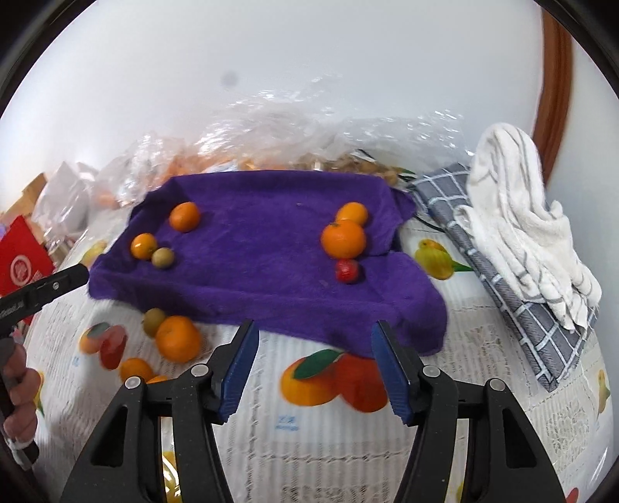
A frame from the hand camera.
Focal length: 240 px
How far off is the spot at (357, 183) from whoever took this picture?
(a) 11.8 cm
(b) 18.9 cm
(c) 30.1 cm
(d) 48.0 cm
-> c
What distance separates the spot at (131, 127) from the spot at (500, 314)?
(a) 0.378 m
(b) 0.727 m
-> b
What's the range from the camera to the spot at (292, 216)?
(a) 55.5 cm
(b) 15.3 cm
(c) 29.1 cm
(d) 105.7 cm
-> c
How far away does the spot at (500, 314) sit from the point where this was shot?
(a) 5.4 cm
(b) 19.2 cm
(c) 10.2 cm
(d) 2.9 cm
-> b
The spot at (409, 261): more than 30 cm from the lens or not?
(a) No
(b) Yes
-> a
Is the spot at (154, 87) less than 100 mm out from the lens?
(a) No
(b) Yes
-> a
